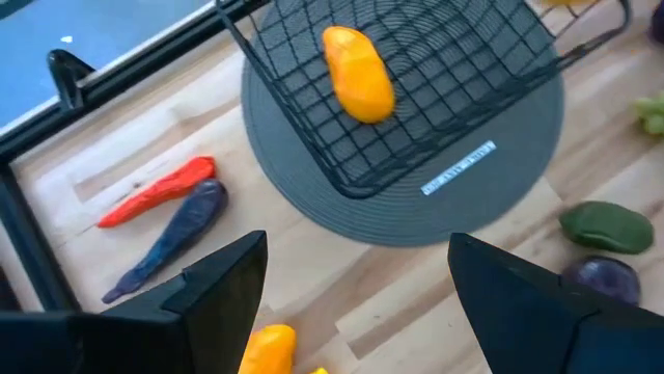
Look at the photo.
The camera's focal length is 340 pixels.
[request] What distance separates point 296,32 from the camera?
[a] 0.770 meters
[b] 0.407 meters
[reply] b
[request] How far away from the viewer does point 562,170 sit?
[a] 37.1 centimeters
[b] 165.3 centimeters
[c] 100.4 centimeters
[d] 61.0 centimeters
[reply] a
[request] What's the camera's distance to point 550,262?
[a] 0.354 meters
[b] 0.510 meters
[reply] a
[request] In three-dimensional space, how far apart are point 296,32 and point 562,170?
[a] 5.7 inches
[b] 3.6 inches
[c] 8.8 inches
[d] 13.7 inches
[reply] d
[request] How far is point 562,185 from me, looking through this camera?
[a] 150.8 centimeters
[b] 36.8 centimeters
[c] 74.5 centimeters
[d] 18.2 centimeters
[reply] b
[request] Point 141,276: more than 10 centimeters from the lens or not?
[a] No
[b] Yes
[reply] b
